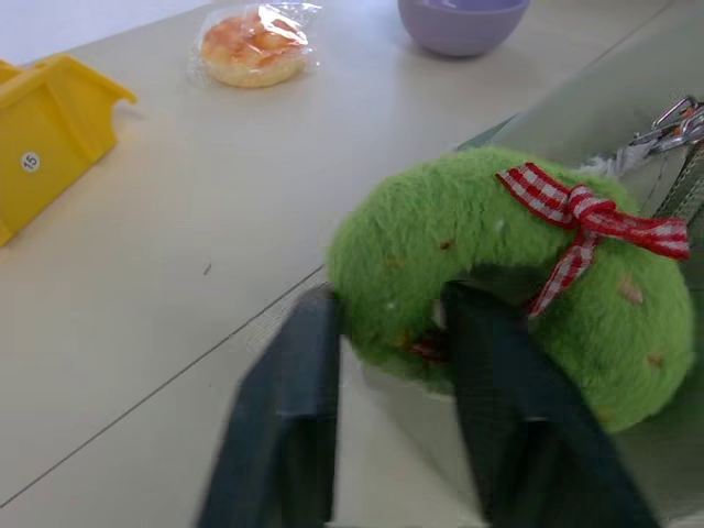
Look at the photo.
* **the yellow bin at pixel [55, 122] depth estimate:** 285 mm
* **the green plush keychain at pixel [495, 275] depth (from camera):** 88 mm
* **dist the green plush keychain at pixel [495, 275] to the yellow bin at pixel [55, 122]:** 315 mm
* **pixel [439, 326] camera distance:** 95 mm
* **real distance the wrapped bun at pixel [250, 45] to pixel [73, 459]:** 344 mm
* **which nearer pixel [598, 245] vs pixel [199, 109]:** Pixel [598, 245]
